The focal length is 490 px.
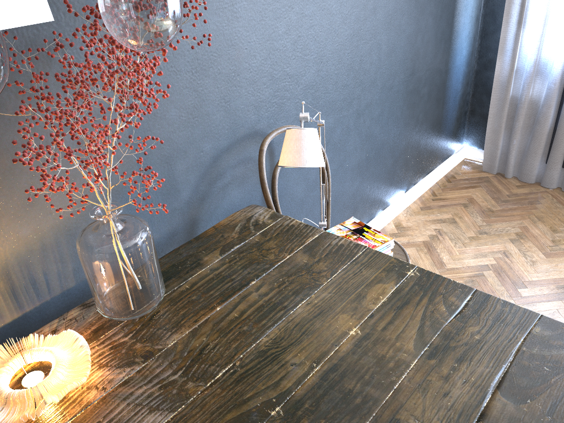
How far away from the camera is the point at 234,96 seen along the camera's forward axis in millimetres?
1694

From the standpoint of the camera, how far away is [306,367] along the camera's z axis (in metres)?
1.08

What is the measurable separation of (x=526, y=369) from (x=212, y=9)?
1.31m

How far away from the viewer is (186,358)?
113cm

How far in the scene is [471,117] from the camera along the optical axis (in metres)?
3.44

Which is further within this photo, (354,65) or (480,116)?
(480,116)

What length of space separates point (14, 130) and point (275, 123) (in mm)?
965

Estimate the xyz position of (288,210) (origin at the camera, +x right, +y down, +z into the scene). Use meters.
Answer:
(0.03, -0.04, 2.15)

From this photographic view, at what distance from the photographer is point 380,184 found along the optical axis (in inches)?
108

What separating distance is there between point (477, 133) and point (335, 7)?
1.91m

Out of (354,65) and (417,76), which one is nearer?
(354,65)

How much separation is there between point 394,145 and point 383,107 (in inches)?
12.0

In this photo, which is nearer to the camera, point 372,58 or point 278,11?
point 278,11

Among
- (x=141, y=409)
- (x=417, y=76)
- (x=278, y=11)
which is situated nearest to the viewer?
(x=141, y=409)

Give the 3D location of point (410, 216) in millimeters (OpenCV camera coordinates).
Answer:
(773, -19, 2947)

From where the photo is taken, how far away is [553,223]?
278 centimetres

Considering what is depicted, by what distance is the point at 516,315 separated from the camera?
1.18 metres

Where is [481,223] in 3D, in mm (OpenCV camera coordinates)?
(1158, 23, 2831)

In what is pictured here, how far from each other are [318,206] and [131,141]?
4.39ft

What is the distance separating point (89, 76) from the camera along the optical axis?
1069 mm

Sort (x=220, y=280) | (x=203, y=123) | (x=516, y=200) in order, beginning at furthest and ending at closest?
1. (x=516, y=200)
2. (x=203, y=123)
3. (x=220, y=280)

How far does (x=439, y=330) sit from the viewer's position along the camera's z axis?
1153 mm

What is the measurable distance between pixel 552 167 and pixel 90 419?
301 centimetres
